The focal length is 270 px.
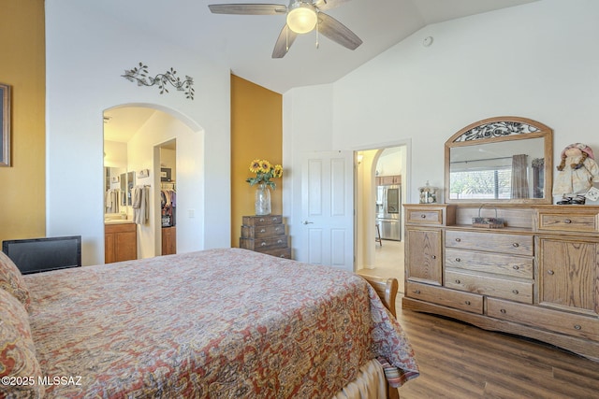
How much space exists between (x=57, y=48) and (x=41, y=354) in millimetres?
2884

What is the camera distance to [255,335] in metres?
0.91

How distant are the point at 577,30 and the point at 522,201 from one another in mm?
1680

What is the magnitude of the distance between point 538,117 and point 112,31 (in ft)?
14.5

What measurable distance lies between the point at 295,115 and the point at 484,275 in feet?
11.3

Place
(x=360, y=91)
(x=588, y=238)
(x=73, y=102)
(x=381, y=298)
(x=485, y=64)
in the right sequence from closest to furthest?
(x=381, y=298)
(x=588, y=238)
(x=73, y=102)
(x=485, y=64)
(x=360, y=91)

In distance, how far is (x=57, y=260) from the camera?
2.27m

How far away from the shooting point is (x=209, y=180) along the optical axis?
3.53 metres

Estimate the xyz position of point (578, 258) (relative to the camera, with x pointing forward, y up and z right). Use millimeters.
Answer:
(2139, -475, 2252)

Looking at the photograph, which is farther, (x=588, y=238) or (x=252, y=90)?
(x=252, y=90)

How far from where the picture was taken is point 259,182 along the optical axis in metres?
4.21

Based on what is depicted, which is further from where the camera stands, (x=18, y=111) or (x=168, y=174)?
(x=168, y=174)

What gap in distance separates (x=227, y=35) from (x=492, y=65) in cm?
304

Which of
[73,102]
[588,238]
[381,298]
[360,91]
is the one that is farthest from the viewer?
[360,91]

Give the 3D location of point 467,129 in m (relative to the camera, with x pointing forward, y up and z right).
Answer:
(3.07, 0.81, 1.95)

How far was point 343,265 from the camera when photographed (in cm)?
419

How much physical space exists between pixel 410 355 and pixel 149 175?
4892 millimetres

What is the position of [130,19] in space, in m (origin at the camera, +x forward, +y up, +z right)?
(2.77, 1.88, -1.76)

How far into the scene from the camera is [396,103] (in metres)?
3.69

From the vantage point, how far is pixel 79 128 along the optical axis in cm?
254

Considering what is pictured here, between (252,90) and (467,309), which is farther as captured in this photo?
(252,90)

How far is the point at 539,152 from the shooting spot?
266 cm

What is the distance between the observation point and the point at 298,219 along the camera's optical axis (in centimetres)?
447
